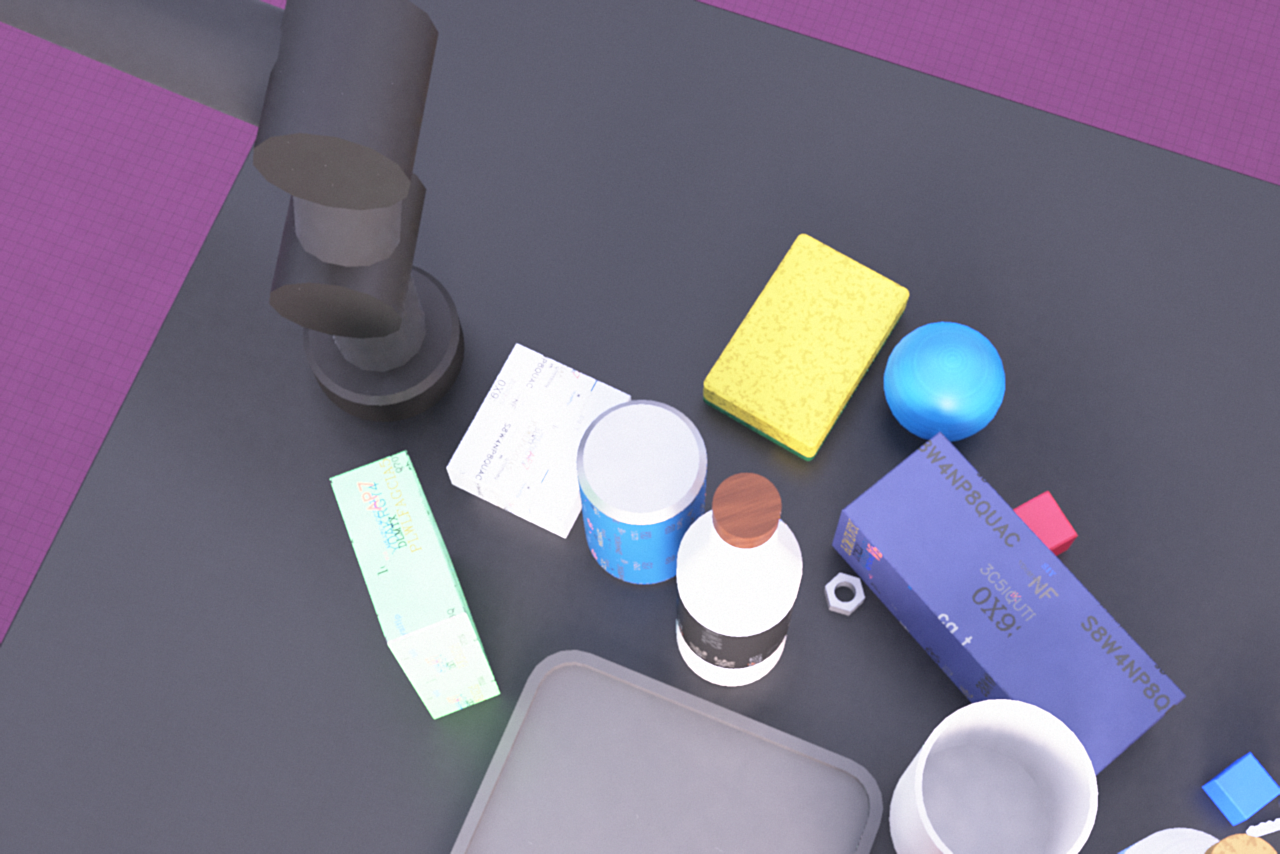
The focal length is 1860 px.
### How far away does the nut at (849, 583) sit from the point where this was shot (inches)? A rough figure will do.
40 inches.

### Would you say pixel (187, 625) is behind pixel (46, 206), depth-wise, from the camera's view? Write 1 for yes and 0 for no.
0

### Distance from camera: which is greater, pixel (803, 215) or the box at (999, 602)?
Pixel (803, 215).

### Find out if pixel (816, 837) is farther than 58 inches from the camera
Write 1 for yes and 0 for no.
0

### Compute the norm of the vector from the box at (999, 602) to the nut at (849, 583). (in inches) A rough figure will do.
4 inches.

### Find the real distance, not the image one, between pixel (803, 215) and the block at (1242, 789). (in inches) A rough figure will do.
16 inches.

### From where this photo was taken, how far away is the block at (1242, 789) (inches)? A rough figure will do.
38 inches.

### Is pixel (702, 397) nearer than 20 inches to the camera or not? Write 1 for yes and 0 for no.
0

